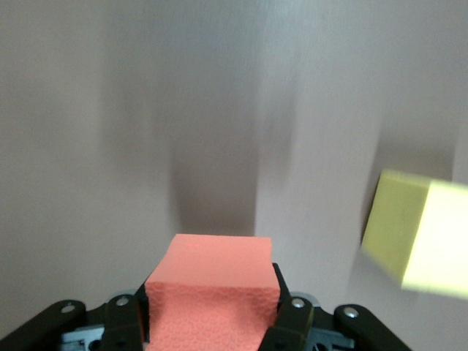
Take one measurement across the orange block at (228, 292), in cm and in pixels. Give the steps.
Actual size: about 5.5 cm
Endpoints: (146, 292), (278, 292)
Size in the image = 278 - 146 = 132 px
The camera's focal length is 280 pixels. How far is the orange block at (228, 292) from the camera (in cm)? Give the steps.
Depth = focal length * actual size / size in the image = 280 * 5.5 / 132 = 11.7 cm
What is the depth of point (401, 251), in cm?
18.3
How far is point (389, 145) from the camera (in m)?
0.221
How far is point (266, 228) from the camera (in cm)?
23.0
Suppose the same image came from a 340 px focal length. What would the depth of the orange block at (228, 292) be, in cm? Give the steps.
Depth = focal length * actual size / size in the image = 340 * 5.5 / 132 = 14.2 cm
